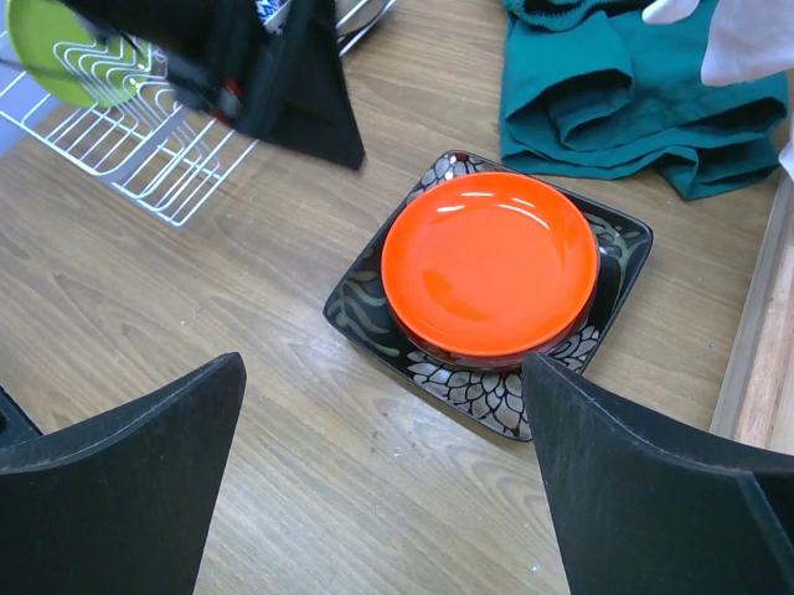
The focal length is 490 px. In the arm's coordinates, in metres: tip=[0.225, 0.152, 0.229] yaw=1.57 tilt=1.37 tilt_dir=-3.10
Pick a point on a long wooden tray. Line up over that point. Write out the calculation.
Long wooden tray: pixel (757, 372)
Going straight down, the gripper lands at: (455, 474)
Error right in the picture ~ 0.182 m
Error up in the picture ~ 0.039 m
Picture right, in the arm's axes = (cos(yaw), sin(yaw)) = (cos(1.57), sin(1.57)) = (0.001, 1.000)
Picture up, in the arm's axes = (-sin(yaw), cos(yaw)) = (-1.000, 0.001)
Move = error right * picture right + error up * picture up = 0.182 * (0.001, 1.000) + 0.039 * (-1.000, 0.001) = (-0.039, 0.182) m
Target = tip + move = (0.225, 0.152) + (-0.039, 0.182) = (0.186, 0.334) m
Distance to move = sqrt((-0.039)**2 + 0.182**2) = 0.186 m
Lined up before the move (within 0.02 m)? 0.186 >= 0.02, so no
